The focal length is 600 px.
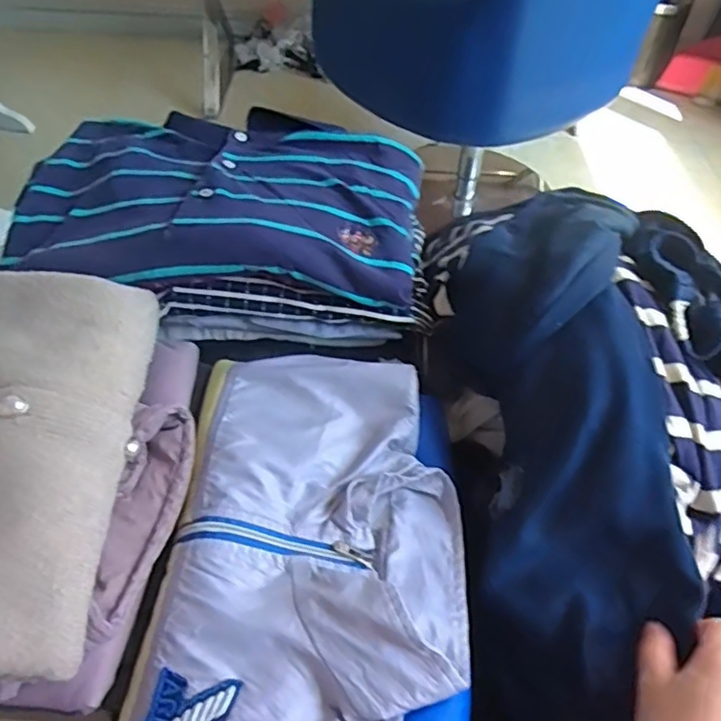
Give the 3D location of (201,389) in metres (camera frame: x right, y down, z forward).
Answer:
(-0.130, 0.024, 0.494)

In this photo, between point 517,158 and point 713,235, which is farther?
point 517,158

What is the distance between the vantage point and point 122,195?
1.724 ft

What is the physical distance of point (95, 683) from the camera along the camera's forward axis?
34.7 centimetres

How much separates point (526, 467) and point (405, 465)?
3.63 inches

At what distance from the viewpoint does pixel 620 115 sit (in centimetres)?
196.2

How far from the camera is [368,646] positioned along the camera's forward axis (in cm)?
34.8

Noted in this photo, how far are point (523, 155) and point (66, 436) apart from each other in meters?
1.674

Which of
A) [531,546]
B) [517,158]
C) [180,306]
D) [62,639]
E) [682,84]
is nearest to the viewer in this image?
[62,639]

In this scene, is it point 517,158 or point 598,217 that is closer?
point 598,217

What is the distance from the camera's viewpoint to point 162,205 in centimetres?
50.3

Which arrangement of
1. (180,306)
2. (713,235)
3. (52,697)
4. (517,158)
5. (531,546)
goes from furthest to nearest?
(517,158) > (713,235) > (180,306) > (531,546) > (52,697)

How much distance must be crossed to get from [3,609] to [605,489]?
0.368m

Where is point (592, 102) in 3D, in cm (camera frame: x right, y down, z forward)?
(48.5, -53.7, 126.5)

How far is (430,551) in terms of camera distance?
433mm

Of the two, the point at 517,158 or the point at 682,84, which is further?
the point at 682,84

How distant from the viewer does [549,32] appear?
42.38 inches

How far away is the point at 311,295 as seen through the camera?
500 mm

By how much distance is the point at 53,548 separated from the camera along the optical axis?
0.320m

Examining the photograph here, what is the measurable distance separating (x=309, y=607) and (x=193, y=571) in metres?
0.078

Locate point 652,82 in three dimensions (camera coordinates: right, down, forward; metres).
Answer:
(1.019, -0.965, 2.115)

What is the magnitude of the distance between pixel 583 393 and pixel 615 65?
1.057 metres

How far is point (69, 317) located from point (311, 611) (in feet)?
0.839
